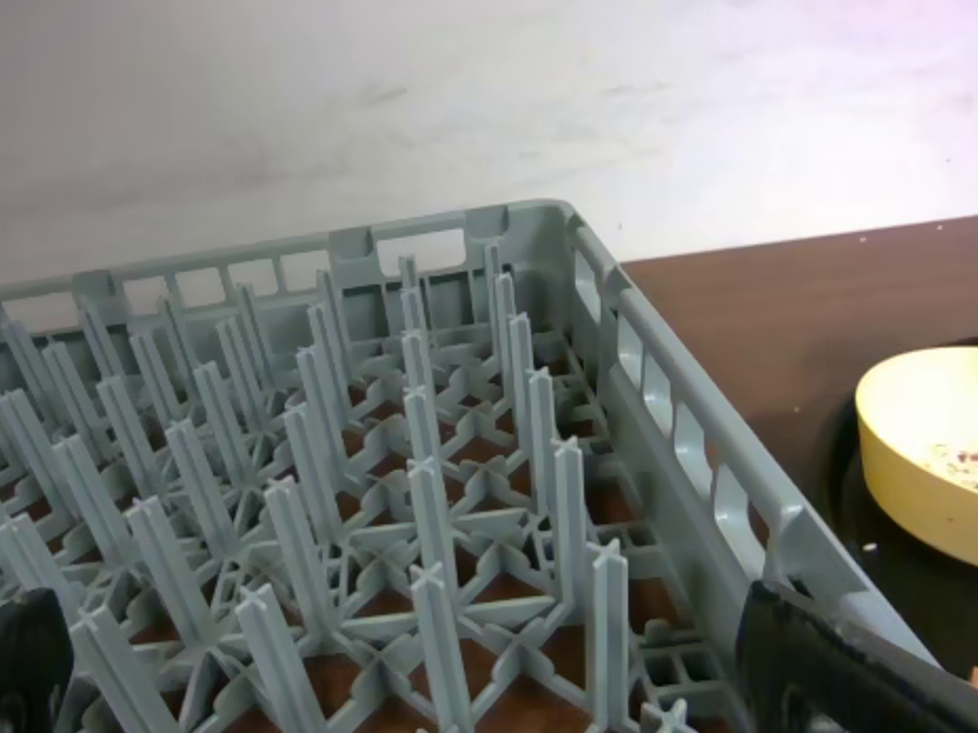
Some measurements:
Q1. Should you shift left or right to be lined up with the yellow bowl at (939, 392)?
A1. Right.

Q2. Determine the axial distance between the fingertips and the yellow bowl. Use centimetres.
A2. 21.8 cm.

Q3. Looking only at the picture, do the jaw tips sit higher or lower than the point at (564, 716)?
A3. Higher.

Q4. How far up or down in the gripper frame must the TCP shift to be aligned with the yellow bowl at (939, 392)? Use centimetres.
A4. Down 7.6 cm.

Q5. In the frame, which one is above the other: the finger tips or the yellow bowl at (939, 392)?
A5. The yellow bowl at (939, 392).

